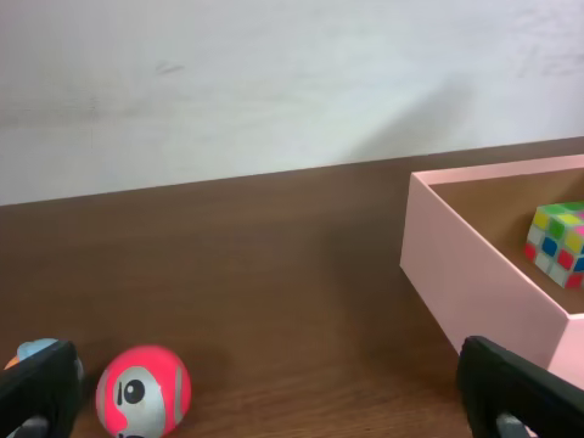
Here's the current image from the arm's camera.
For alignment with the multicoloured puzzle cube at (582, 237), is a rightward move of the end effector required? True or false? True
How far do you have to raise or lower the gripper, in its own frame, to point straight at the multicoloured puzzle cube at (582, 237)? Down: 8.0 centimeters
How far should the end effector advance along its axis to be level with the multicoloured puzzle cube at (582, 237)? Approx. 20.9 centimeters
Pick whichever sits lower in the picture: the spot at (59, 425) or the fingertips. The spot at (59, 425)
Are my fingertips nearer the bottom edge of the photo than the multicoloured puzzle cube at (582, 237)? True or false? True
